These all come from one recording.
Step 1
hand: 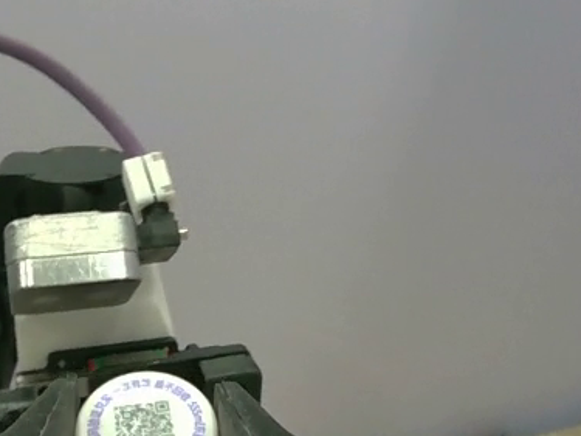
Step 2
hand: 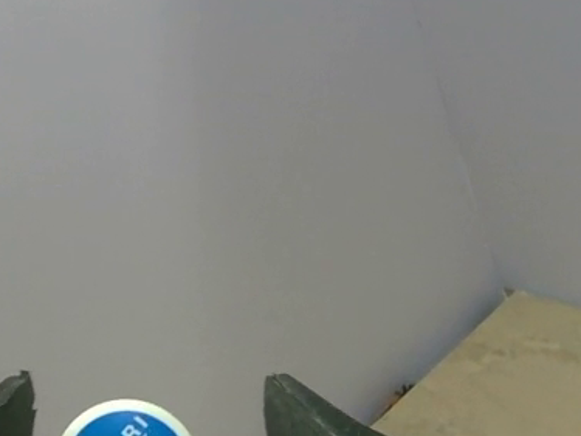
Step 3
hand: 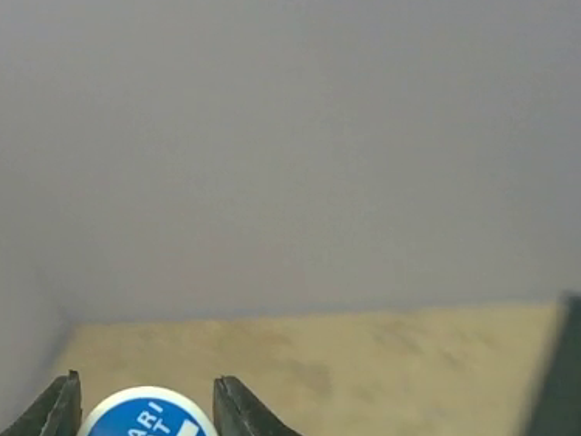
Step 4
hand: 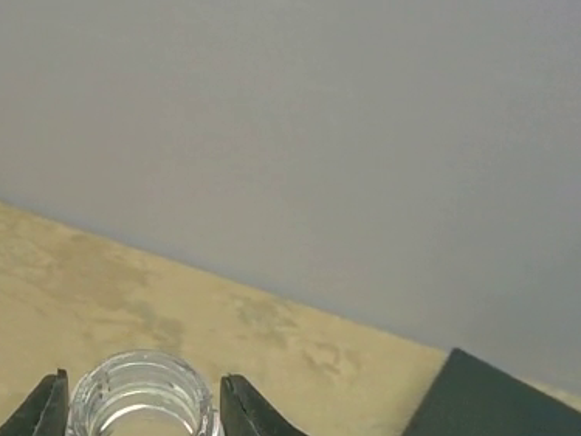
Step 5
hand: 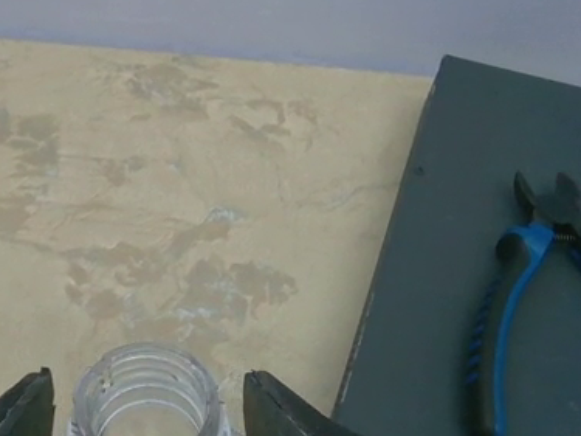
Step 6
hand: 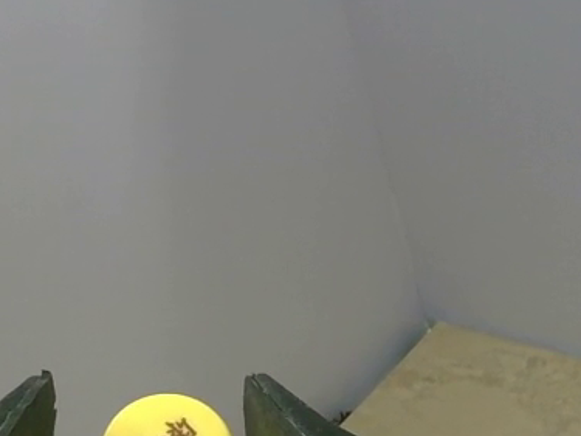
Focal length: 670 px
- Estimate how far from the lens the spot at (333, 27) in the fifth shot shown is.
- approximately 469 millimetres
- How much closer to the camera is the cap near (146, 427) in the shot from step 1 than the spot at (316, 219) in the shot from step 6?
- 737 millimetres
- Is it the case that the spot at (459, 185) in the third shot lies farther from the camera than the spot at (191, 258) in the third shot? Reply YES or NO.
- NO
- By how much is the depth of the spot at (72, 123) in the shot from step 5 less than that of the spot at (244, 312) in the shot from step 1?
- 292 millimetres
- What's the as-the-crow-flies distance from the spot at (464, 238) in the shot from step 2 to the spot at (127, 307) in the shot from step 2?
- approximately 465 millimetres
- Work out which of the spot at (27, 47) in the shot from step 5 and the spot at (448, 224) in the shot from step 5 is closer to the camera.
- the spot at (448, 224) in the shot from step 5
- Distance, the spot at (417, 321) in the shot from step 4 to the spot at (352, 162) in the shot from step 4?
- approximately 184 millimetres
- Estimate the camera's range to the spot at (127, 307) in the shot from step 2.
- approximately 668 millimetres
